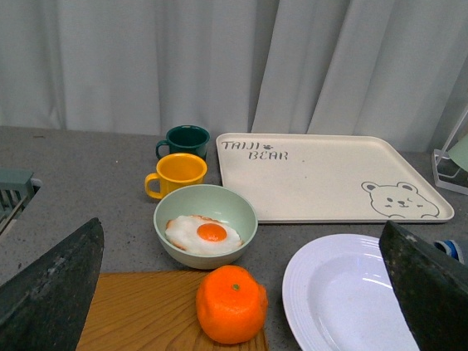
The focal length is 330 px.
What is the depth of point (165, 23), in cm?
60.2
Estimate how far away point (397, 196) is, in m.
0.582
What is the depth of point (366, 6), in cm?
56.0
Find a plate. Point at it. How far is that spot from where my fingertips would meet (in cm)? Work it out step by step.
Where the fingertips would meet: at (242, 230), depth ≈ 10.2 cm
Plate: at (296, 177), depth ≈ 60.8 cm
Forward = object depth - fingertip depth = 60.8 - 10.2 = 50.6 cm
Right of the fingertips ≈ 15.1 cm
Down from the fingertips ≈ -0.4 cm
Total distance = √(forward² + right² + down²) = √(50.6² + 15.1² + (-0.4)²) = 52.8 cm
